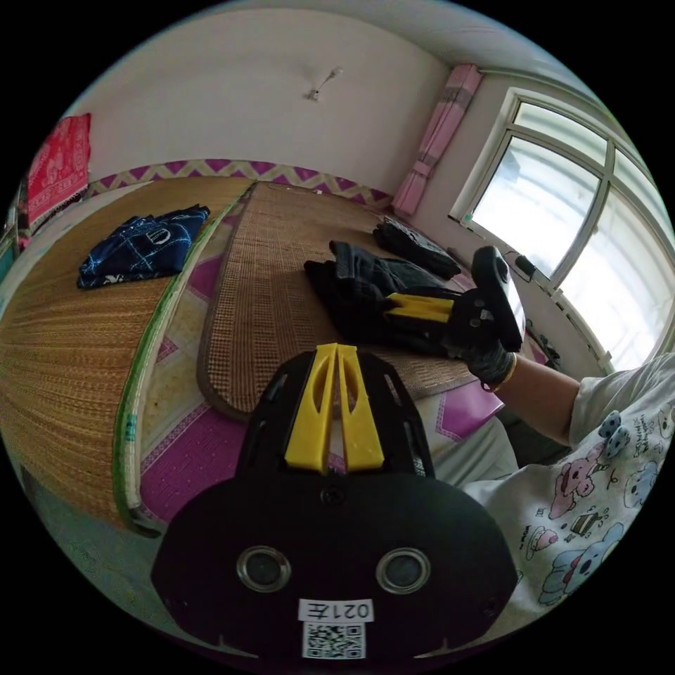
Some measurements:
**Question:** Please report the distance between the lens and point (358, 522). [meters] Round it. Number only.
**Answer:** 0.04

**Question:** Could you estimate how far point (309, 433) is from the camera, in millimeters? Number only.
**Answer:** 71

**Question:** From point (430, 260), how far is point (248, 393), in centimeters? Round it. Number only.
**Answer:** 97

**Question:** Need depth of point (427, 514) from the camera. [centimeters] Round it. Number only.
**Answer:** 4

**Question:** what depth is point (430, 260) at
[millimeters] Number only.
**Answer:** 872

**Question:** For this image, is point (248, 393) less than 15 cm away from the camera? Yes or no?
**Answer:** No.

